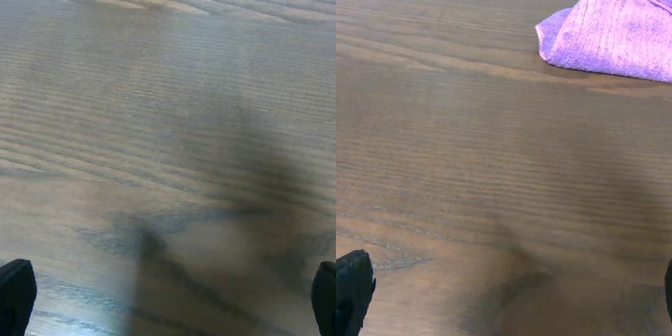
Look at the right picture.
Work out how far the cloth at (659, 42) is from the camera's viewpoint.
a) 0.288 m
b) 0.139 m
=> a) 0.288 m
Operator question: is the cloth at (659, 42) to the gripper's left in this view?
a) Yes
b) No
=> b) No
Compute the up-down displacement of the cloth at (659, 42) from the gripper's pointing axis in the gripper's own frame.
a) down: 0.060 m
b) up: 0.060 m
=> b) up: 0.060 m
